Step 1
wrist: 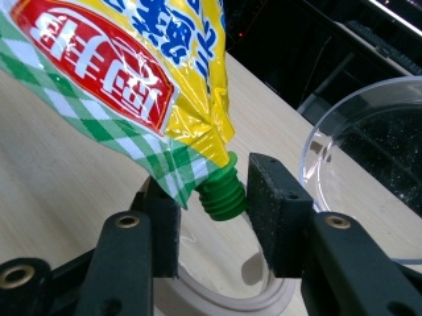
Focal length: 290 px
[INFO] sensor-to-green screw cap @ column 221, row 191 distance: 0.106 meters
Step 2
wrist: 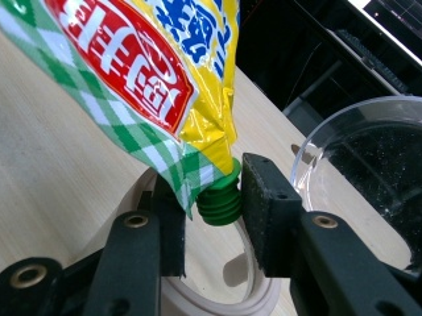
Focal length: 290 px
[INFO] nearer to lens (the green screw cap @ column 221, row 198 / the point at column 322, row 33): the green screw cap @ column 221, row 198
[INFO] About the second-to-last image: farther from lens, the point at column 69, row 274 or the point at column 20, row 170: the point at column 20, row 170
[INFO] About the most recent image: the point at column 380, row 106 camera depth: 0.144 meters
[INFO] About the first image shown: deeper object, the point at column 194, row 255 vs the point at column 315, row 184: the point at column 194, row 255
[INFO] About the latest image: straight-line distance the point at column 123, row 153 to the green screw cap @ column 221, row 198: 0.186 meters
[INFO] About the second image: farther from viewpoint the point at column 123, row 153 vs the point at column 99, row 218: the point at column 123, row 153
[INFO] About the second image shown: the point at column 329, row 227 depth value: 0.072 meters
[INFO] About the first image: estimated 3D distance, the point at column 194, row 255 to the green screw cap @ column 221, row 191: 0.137 meters
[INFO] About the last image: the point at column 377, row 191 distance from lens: 0.148 meters
